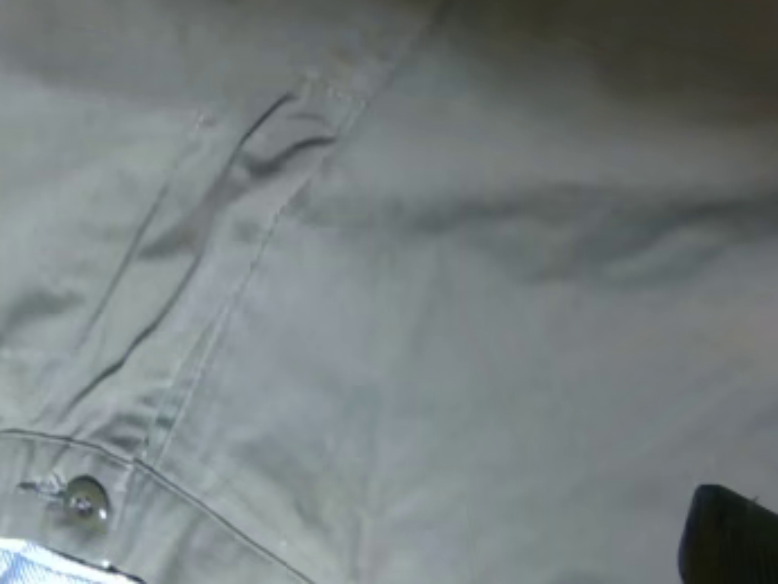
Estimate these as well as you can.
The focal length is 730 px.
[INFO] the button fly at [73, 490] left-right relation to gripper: Left.
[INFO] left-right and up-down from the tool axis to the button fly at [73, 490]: 3.1 in left; 3.4 in down.
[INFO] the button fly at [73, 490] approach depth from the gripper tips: 4.4 in.
